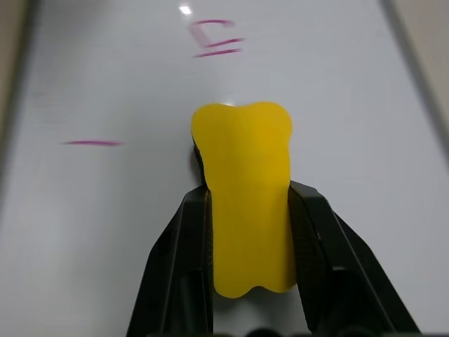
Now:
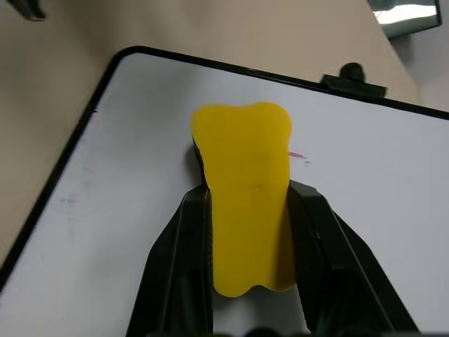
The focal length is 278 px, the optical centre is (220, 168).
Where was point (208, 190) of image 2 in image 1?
on the gripper
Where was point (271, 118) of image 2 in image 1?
moved
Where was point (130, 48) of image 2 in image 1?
out of view
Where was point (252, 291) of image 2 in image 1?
on the gripper
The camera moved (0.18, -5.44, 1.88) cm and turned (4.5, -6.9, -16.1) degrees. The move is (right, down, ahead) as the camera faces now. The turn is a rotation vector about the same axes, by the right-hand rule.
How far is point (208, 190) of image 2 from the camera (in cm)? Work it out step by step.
Same point in image 1: it moves with the camera, so can't triangulate
Depth ≈ 9.2 cm
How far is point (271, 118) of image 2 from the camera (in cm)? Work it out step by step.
Same point in image 1: it moved, so can't triangulate
Depth ≈ 10.2 cm
